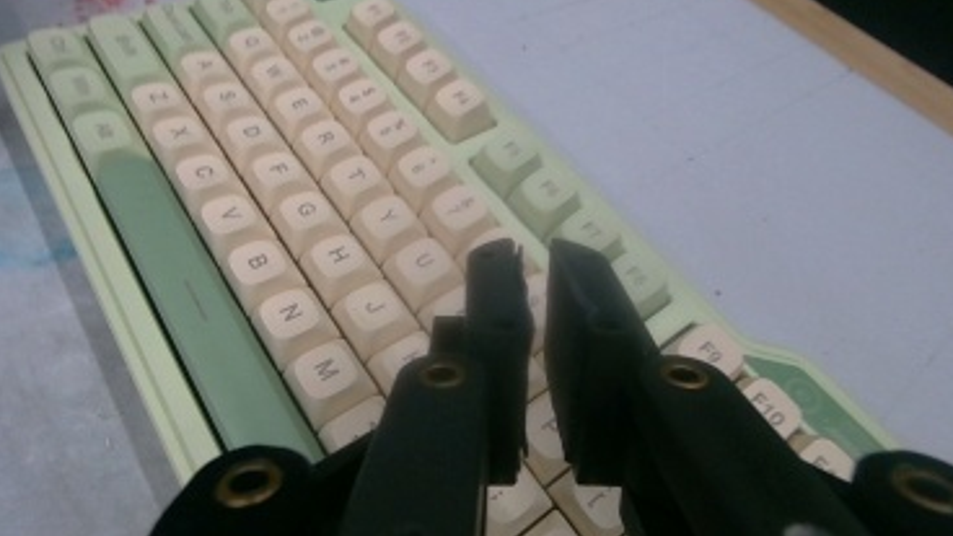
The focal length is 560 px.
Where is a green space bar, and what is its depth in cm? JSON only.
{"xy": [252, 410], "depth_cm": 12.9}
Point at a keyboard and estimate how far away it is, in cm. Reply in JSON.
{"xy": [286, 161], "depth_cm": 17.2}
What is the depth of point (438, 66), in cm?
19.7
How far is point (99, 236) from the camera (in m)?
0.157
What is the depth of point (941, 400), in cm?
19.7
